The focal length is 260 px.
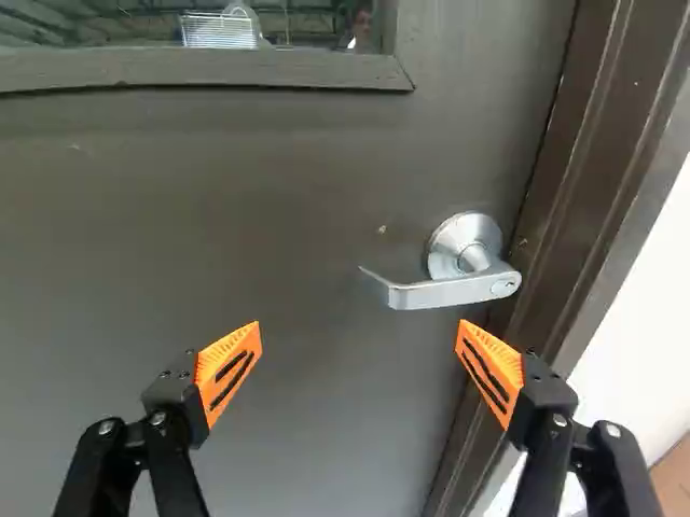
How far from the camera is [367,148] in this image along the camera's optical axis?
0.702 ft

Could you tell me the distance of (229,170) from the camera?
199 mm

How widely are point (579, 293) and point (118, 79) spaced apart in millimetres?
391

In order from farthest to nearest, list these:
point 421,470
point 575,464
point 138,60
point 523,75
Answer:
1. point 421,470
2. point 523,75
3. point 138,60
4. point 575,464

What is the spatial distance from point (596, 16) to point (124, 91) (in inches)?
13.59

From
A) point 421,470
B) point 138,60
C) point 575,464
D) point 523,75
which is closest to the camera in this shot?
point 575,464

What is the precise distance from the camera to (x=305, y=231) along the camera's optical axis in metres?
0.235

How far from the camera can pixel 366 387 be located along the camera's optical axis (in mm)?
357

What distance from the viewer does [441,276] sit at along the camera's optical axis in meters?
0.278

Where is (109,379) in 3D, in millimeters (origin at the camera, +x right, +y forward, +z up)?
(-256, 263, -115)

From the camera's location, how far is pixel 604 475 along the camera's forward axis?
0.093 m

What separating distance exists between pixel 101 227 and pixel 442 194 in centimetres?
28.9

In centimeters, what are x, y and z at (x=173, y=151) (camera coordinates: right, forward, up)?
(-13.2, 18.5, 8.6)

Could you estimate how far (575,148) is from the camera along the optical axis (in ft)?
0.710

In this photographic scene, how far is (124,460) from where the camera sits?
10.2cm

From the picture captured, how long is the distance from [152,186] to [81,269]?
0.097 meters

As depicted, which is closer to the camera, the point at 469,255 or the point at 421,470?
the point at 469,255

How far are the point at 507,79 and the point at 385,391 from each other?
1.247 ft

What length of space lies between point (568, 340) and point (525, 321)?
0.043 metres

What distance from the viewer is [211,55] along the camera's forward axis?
16.2 cm

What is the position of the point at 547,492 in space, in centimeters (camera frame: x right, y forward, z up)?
(6.1, 8.0, -7.1)

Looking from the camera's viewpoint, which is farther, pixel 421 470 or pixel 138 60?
pixel 421 470

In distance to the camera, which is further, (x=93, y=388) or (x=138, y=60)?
(x=93, y=388)
